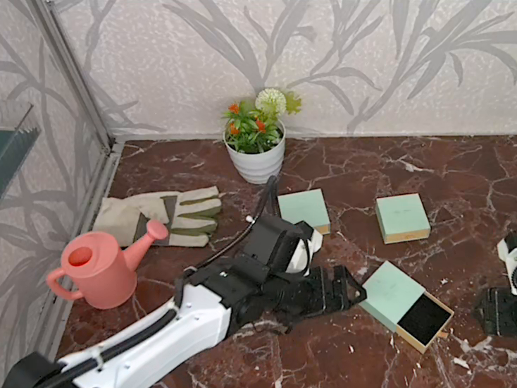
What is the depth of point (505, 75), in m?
1.150
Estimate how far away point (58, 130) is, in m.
1.086
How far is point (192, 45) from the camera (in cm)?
107.8
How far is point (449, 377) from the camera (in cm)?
87.5
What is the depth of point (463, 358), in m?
0.900
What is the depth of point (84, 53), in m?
1.087
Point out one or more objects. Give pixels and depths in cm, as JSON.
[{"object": "mint jewelry box", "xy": [403, 219], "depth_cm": 105.5}, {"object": "potted plant white pot", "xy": [265, 166], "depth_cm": 110.0}, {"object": "beige gardening gloves", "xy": [189, 216], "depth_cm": 108.4}, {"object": "pink watering can", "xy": [95, 269], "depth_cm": 87.9}]
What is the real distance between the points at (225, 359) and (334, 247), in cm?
29.6
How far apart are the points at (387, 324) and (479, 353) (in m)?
0.166
